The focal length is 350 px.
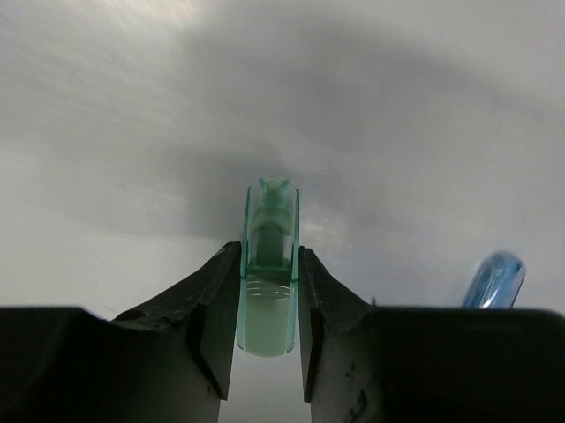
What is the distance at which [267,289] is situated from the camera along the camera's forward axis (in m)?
0.151

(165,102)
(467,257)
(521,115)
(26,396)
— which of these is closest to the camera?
(26,396)

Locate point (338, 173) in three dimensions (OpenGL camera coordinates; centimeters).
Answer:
(2.5, 1.8, -15.4)

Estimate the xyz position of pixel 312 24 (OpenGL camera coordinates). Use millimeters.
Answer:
(11, 71, -128)

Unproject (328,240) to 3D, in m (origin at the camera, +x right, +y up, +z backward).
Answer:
(0.022, -0.012, -0.167)

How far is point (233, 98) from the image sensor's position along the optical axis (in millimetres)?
134

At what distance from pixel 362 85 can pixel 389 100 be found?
1.4 cm

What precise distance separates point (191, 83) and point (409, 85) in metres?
0.088

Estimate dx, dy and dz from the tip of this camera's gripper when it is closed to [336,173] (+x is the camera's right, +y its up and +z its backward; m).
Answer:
(0.030, 0.035, -0.004)

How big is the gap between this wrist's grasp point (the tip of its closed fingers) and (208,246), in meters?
0.030

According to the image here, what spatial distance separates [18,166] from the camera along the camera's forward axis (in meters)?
0.133

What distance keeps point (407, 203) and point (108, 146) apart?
5.25 inches

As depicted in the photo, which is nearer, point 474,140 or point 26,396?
point 26,396

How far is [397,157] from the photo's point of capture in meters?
0.155

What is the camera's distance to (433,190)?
16.5 cm

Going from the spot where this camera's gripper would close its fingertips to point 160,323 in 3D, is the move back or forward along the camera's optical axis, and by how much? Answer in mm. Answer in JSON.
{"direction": "back", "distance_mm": 85}

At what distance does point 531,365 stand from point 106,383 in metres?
0.046

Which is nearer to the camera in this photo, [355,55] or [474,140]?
[355,55]

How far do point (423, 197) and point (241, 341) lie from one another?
0.111 metres

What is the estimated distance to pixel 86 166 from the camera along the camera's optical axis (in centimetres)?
13.7

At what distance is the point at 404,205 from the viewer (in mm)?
166

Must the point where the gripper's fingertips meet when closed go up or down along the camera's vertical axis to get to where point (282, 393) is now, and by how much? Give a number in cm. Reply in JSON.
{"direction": "down", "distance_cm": 9.2}

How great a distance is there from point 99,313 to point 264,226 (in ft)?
0.310

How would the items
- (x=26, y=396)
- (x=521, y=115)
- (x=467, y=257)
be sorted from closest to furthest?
(x=26, y=396) → (x=521, y=115) → (x=467, y=257)

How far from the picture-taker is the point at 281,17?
0.125 meters

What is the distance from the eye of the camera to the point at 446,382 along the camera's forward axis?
0.030m

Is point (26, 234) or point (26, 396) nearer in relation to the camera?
point (26, 396)
